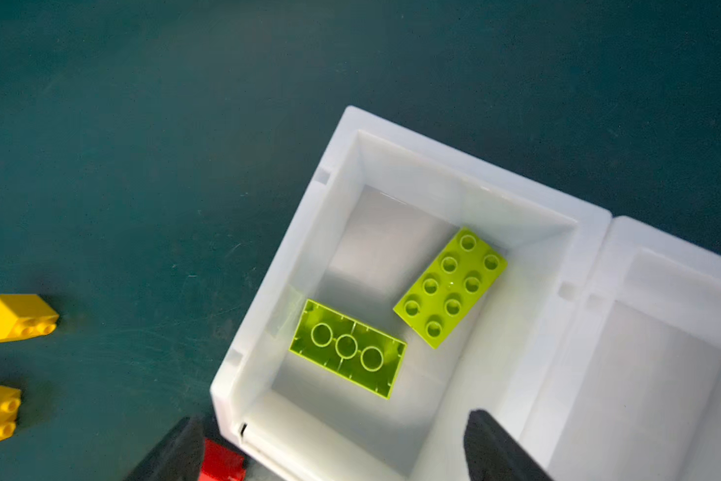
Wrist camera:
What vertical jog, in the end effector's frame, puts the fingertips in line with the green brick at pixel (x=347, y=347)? down: 52 millimetres
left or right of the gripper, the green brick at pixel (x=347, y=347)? right
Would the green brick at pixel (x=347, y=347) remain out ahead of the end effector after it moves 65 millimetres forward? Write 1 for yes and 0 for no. 1
